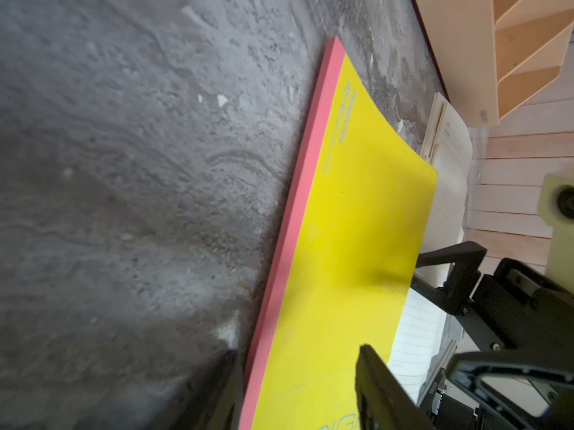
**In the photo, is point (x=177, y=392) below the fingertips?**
Yes.

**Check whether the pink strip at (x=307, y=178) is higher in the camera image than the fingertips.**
Yes.

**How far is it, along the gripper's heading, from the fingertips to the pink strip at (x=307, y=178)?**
Approximately 4.0 cm.

